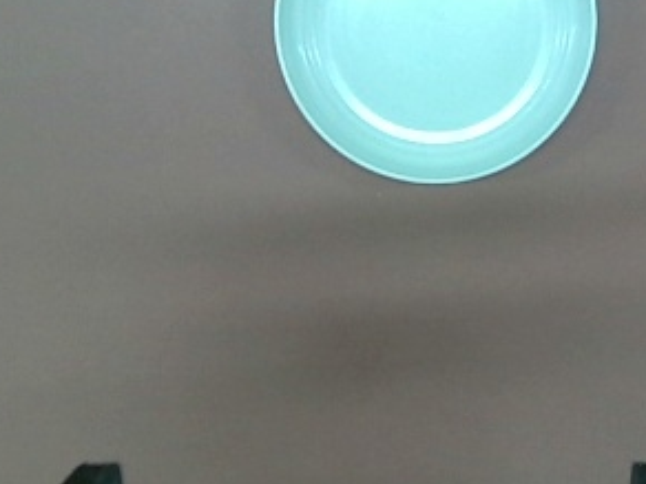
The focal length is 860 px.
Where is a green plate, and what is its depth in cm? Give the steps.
Pixel: (434, 20)
Edge pixels: (273, 22), (598, 22)
Apparent size = 598 - 273 = 325 px
True size ~ 20.0 cm
Depth = focal length * true size / apparent size = 860 * 20.0 / 325 = 52.9 cm
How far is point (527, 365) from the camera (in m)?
0.59
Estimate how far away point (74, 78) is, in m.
0.55
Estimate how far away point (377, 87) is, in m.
0.55
